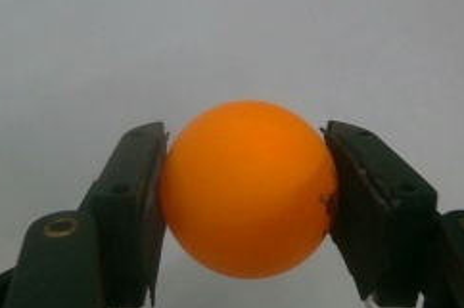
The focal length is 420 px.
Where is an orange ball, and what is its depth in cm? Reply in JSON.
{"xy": [248, 180], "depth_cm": 8.0}
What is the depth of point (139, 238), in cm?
7.2
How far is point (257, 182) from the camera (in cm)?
8.0
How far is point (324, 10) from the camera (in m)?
0.268
